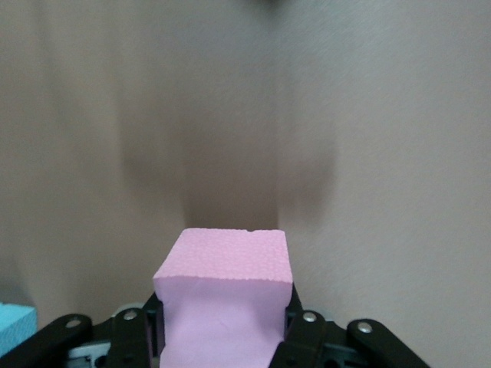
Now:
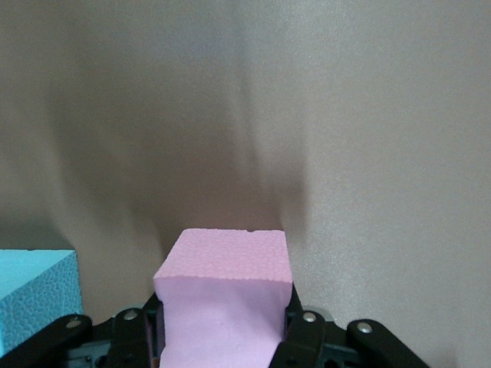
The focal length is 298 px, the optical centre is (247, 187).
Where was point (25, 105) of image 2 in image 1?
[9, 201]
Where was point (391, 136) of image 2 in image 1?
hidden
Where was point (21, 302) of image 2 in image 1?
out of view
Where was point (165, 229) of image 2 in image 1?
[100, 302]
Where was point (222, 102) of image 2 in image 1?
[144, 214]
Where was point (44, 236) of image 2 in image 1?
[15, 295]
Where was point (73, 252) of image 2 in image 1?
[33, 310]
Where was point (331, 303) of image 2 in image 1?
out of view
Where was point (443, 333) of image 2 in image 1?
out of view
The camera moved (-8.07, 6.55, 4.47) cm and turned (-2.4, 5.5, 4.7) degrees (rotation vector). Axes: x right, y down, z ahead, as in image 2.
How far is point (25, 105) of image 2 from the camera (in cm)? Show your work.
Same point in image 1: (9, 201)
Lens distortion: small
Without the rotation = (9, 201) rotated by (2.4, -5.5, -4.7) degrees = (-39, 212)
Shift in y = 212 - 105 = 107 px
Pixels from centre = 212 - 187 = 25 px
Depth = (focal length * move down - pixels from centre * move ahead) / shift = (298 * 6.55 - 25 * 4.47) / 107 = (1951.9 - 111.75) / 107 = 1840.15 / 107 = 17.2 cm
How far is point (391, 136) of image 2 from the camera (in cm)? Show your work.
Same point in image 1: hidden, so can't triangulate
Depth by eye: about 16.5 cm
